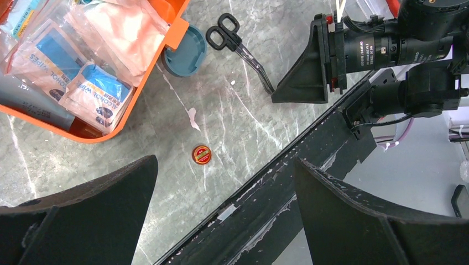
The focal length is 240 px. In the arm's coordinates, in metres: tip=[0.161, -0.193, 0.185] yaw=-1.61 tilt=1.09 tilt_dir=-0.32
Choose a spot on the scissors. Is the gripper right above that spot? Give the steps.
Scissors: at (232, 41)
Going straight down, the gripper lands at: (164, 163)
Error right in the picture ≈ 0.087 m
Error up in the picture ≈ 0.182 m
Picture right, in the arm's axes = (cos(yaw), sin(yaw)) = (cos(-1.61), sin(-1.61)) = (-0.039, -0.999)
Picture up, in the arm's axes = (-sin(yaw), cos(yaw)) = (0.999, -0.039)
Move = error right * picture right + error up * picture up = 0.087 * (-0.039, -0.999) + 0.182 * (0.999, -0.039) = (0.178, -0.094) m
Target = tip + move = (0.161, -0.193) + (0.178, -0.094) = (0.339, -0.287) m
Length of the move = sqrt(0.178^2 + (-0.094)^2) = 0.201 m
Lined up (within 0.02 m)? 0.201 >= 0.02, so no
